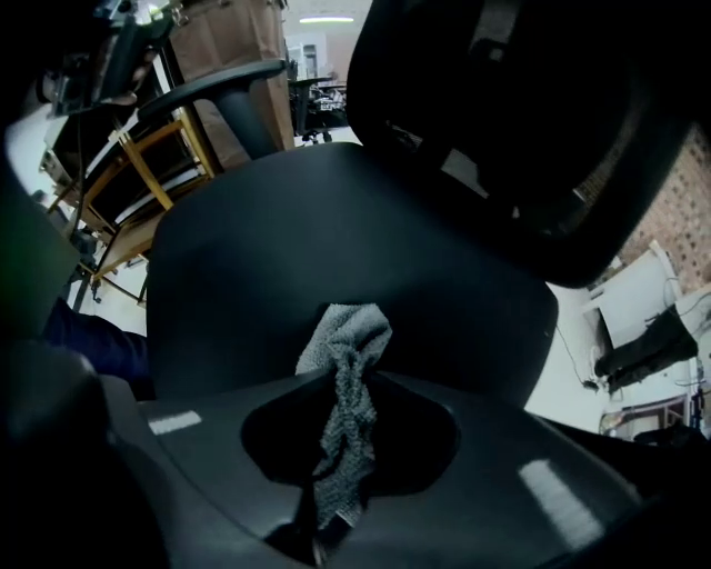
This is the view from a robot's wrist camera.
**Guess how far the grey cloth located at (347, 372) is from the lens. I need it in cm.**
~9.6 cm

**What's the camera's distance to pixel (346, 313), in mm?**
~116 mm

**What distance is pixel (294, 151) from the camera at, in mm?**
~255 mm

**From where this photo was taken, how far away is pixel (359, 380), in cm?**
~9.7 cm

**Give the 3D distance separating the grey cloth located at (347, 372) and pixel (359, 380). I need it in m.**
~0.010 m

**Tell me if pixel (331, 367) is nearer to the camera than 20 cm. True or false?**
true

